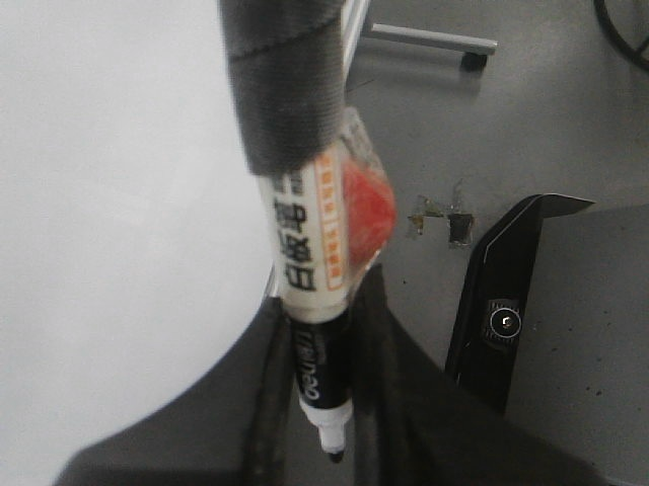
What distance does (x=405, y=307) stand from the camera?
1111 mm

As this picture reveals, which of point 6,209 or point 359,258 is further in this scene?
point 6,209

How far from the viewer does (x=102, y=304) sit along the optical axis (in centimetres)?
30.6

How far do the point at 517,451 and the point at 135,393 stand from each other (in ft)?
1.028

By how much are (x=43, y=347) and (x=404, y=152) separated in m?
0.992

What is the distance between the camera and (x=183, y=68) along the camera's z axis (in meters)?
0.321

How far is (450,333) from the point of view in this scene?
3.521ft

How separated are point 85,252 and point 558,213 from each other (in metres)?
0.837

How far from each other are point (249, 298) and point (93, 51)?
19.3 cm

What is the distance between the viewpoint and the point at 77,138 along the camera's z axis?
28.7 cm

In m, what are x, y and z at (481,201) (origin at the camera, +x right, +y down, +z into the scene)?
(0.353, -0.042, 1.130)

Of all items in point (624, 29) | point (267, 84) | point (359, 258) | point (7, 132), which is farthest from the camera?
point (624, 29)

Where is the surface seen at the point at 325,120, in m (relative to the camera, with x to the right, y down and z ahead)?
(0.000, -0.017, 0.086)

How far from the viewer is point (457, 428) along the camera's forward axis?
6.9 cm

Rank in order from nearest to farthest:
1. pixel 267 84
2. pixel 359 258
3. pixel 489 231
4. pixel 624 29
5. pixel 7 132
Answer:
pixel 267 84 → pixel 359 258 → pixel 7 132 → pixel 489 231 → pixel 624 29

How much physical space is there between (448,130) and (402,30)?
256 millimetres

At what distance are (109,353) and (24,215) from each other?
0.098 meters

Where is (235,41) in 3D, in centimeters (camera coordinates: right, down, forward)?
(-1.4, -2.9, 8.0)

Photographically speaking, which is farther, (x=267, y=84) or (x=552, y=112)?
(x=552, y=112)

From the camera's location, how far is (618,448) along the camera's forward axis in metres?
0.520

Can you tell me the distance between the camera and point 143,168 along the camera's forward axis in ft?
1.027

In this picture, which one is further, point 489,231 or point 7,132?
point 489,231

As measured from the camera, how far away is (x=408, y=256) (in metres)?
1.130
